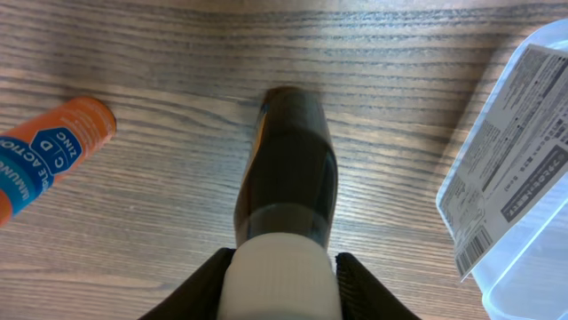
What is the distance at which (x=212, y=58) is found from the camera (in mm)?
141

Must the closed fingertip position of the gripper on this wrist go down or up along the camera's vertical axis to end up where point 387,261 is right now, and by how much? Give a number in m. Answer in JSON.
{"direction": "down", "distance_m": 0.040}

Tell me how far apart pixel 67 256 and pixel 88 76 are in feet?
0.508

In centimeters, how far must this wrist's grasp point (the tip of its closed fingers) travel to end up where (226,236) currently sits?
11.6

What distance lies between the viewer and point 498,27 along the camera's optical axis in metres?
0.129

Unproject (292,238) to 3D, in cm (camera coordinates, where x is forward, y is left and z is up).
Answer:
(7.8, -0.2, -2.1)

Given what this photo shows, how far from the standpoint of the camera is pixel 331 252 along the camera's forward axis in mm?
207

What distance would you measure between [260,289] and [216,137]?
11.2 cm

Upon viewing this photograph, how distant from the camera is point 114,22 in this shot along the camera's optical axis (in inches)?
5.31

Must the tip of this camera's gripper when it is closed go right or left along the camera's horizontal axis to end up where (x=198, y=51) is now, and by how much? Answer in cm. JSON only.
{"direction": "left", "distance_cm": 4.1}

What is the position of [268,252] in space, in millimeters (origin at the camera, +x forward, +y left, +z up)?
(74, 4, -23)

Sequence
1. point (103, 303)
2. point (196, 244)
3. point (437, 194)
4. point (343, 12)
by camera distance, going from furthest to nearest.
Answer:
point (103, 303) > point (196, 244) > point (437, 194) > point (343, 12)

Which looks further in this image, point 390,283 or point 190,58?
point 390,283

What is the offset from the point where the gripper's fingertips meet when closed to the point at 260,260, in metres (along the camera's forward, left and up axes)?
(-0.023, 0.005, 0.009)

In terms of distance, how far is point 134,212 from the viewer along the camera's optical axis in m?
0.196

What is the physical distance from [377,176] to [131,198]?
0.158 meters

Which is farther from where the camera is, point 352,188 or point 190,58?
point 352,188

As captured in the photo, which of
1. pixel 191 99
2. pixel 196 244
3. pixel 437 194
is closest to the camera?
pixel 191 99

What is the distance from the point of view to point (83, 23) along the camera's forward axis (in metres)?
0.136

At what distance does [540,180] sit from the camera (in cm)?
9.9

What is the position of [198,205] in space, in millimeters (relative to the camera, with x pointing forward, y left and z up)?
(190, 57, -29)

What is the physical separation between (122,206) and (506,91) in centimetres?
22.8

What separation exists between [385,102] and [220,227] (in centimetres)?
13.2

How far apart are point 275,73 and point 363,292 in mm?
110

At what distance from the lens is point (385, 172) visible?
0.170 metres

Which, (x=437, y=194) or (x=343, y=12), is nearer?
(x=343, y=12)

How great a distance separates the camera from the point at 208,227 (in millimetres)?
199
